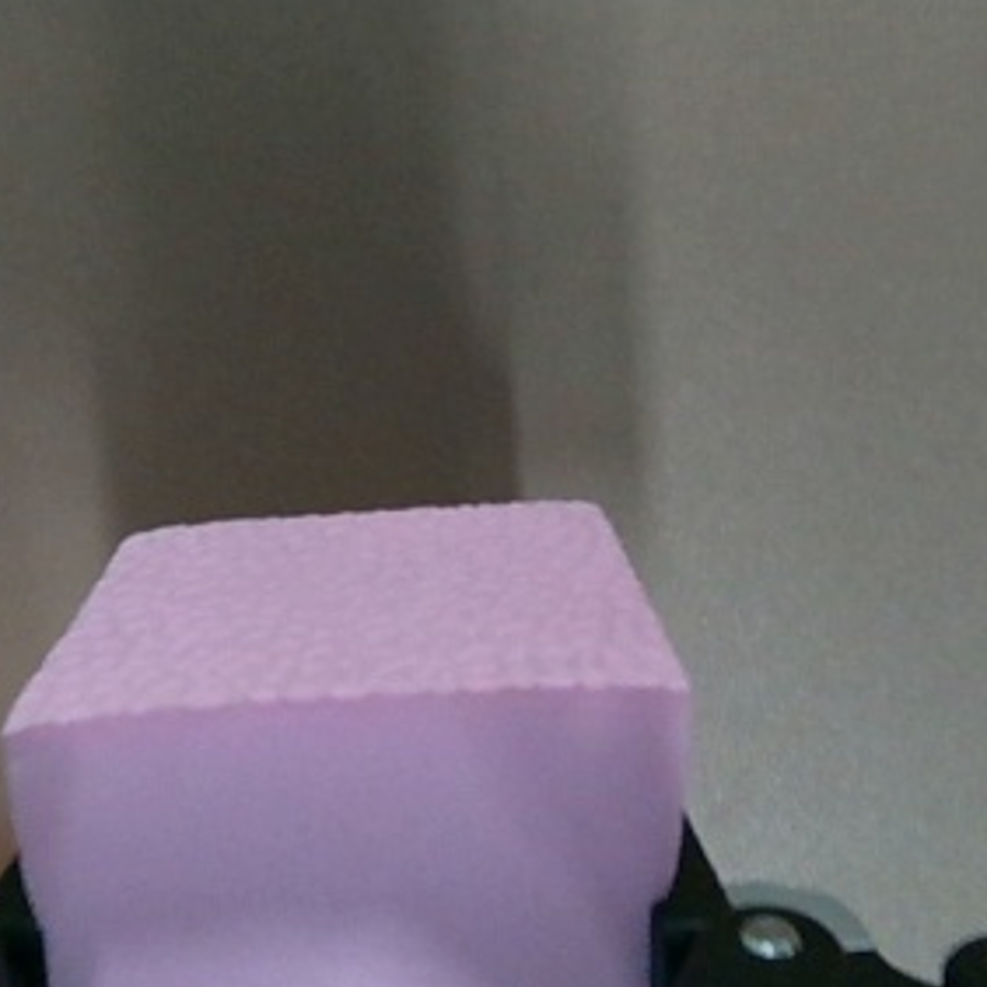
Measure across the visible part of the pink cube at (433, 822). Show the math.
Real size ≈ 5.7 cm
Endpoints: (15, 822), (680, 822)
Apparent size = 680 - 15 = 665 px
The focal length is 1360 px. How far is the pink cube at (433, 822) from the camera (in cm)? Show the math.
Depth = focal length * real size / apparent size = 1360 * 5.7 / 665 = 11.7 cm
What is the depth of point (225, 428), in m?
0.23
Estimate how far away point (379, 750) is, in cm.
11.4
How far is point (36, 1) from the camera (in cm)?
23.3
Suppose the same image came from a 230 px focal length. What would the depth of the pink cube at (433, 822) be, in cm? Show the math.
Depth = focal length * real size / apparent size = 230 * 5.7 / 665 = 2.0 cm
